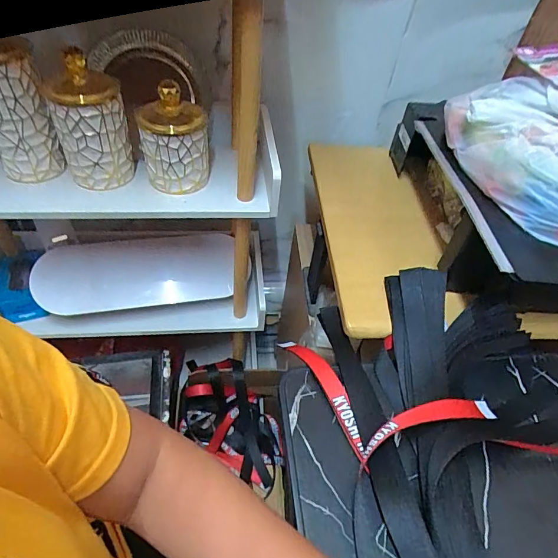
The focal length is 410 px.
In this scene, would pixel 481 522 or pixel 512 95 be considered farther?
pixel 512 95

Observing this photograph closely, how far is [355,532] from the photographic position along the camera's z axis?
1.256 feet

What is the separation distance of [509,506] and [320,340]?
14.04 inches

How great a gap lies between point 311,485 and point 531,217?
375 millimetres

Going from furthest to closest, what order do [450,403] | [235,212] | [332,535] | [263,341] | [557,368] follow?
1. [263,341]
2. [235,212]
3. [557,368]
4. [450,403]
5. [332,535]

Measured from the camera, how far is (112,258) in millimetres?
913

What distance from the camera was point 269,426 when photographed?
101.4 centimetres

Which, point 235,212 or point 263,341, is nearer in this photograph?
point 235,212

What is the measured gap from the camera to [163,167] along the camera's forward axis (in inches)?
25.65

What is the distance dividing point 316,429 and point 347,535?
10.5 centimetres

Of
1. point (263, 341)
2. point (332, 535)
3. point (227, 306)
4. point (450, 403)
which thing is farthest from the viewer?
point (263, 341)

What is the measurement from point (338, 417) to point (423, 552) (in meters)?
0.142

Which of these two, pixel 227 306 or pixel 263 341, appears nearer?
pixel 227 306

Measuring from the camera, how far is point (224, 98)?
856 mm

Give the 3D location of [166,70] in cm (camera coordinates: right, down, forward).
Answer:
(-23.7, -43.7, 85.1)

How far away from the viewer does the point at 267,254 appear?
3.929ft

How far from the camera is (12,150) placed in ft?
2.119

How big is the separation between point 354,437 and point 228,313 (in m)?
0.498

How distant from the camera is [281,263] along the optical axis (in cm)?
119.9

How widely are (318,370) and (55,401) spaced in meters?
0.297

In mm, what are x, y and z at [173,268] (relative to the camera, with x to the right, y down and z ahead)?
(-241, -25, 925)

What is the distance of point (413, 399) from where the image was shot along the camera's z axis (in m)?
0.481

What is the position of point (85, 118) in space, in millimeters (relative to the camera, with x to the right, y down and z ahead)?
(-289, -239, 606)
